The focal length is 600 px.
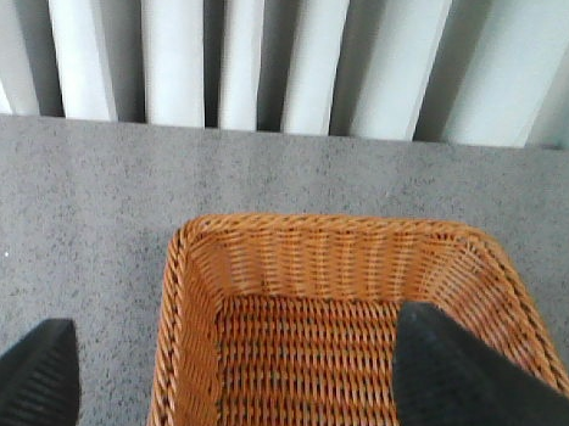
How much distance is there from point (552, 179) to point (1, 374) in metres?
0.653

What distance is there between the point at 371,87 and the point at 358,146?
2.57 inches

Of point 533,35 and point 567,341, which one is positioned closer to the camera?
point 567,341

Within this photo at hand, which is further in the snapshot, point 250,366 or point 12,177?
point 12,177

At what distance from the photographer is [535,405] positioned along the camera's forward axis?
7.9 centimetres

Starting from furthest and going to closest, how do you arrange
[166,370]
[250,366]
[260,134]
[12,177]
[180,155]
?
[260,134], [180,155], [12,177], [250,366], [166,370]

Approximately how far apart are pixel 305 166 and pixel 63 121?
0.263 metres

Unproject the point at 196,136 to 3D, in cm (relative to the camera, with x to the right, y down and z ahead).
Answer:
(-9.4, -8.2, 63.5)

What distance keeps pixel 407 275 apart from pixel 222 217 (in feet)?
0.496

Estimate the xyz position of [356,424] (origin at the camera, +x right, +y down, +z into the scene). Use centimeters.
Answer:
(4.6, 13.6, 39.3)

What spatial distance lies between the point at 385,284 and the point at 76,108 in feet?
1.256

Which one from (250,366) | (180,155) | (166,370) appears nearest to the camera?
(166,370)

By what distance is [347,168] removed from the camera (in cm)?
62.3

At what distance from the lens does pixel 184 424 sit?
1.104 ft

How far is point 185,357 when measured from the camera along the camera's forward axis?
36.8 centimetres

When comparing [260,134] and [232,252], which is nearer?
[232,252]

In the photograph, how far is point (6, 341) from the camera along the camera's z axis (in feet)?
1.381

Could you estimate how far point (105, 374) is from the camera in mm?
412

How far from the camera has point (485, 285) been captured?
0.443 metres

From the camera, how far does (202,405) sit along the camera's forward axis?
0.370 m

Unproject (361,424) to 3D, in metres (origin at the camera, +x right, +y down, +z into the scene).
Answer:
(0.049, 0.135, 0.393)

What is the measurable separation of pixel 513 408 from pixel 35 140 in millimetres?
598

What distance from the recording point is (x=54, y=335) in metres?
0.099
